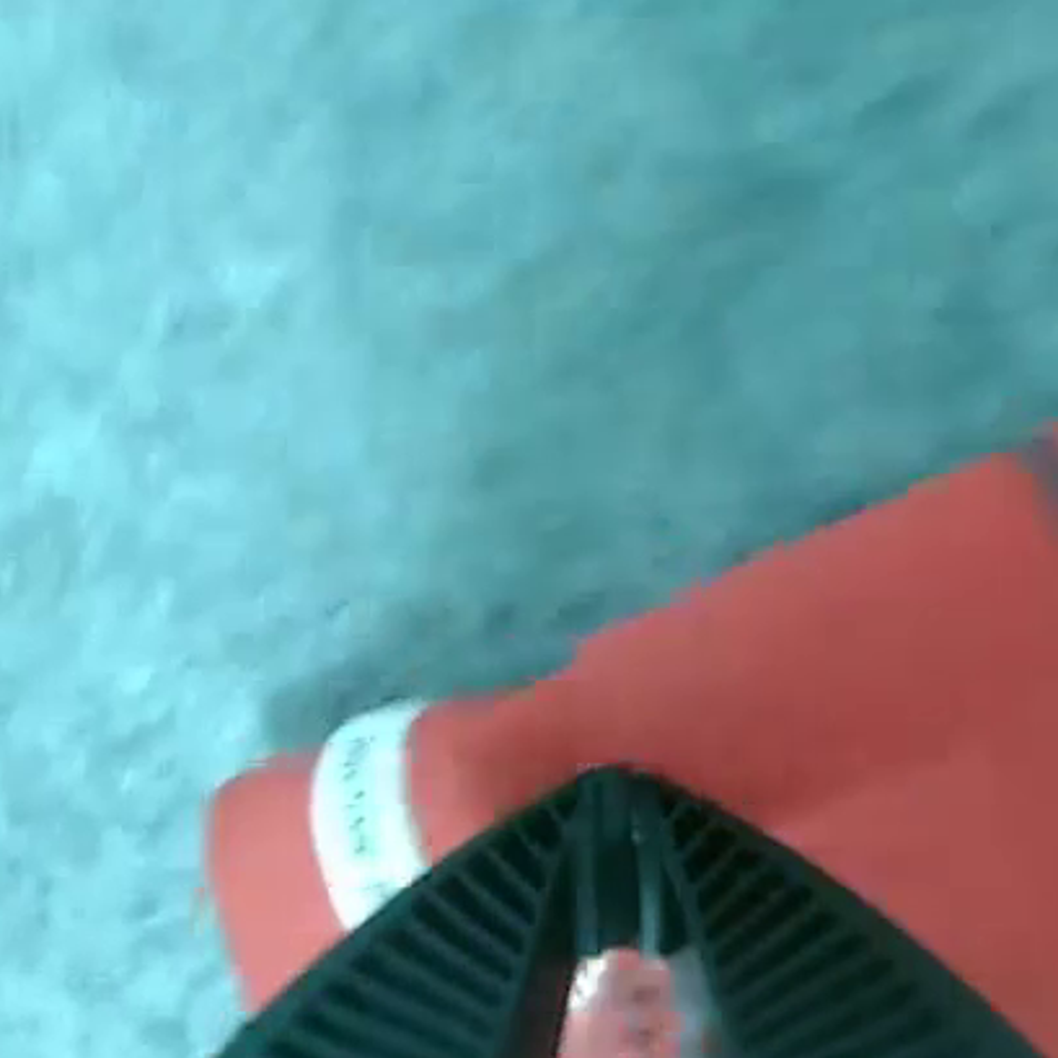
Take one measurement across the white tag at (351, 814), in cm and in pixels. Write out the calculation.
Physical size ≈ 1.1 cm
Edges: (308, 815), (409, 814)
Apparent size = √((409 − 308)² + (815 − 814)²) = 101 px
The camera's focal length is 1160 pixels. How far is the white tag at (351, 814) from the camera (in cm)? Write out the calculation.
Distance = focal length × physical size ÷ apparent size = 1160 × 1.1 ÷ 101 = 12.6 cm
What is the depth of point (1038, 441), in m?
0.126
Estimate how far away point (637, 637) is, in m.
0.127
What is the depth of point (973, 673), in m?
0.123
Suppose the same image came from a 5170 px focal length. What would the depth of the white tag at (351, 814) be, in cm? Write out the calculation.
Distance = focal length × physical size ÷ apparent size = 5170 × 1.1 ÷ 101 = 56.3 cm
